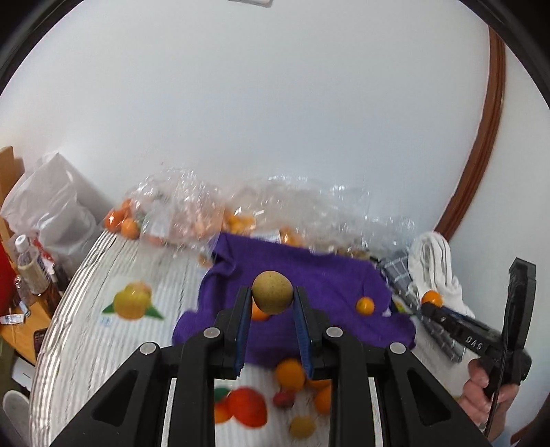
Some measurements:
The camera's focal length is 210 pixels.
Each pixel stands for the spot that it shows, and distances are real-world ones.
the spot at pixel column 263, row 126 / the spot at pixel column 292, row 388 distance: 0.429 m
depth at the purple towel at column 319, row 275: 0.393 m
